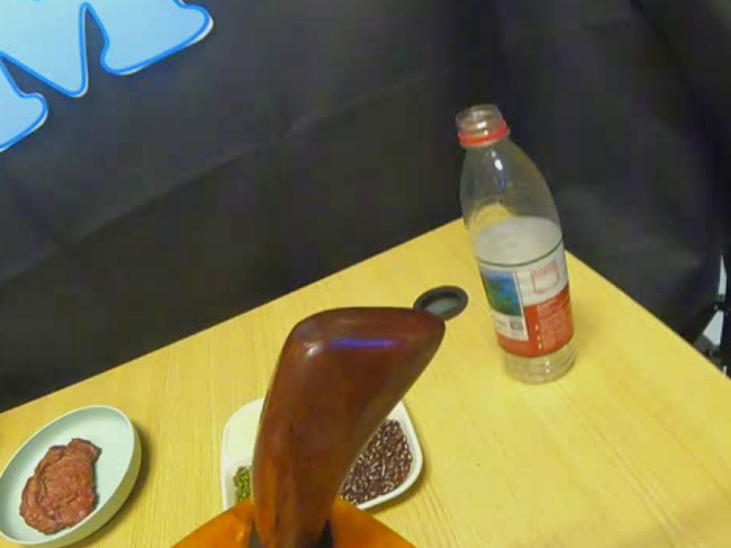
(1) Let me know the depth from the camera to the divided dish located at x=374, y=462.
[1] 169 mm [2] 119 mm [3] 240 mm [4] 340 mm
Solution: 4
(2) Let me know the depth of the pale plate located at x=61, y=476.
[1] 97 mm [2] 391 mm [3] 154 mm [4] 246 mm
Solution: 2
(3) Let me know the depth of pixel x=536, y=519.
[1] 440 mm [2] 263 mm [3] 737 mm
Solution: 2
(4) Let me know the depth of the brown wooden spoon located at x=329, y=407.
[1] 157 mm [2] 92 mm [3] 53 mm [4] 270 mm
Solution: 2
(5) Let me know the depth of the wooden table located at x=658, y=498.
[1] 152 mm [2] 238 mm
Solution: 2
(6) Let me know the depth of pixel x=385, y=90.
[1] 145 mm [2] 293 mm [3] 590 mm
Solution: 3
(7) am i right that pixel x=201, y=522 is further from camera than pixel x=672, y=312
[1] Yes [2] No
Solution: 2
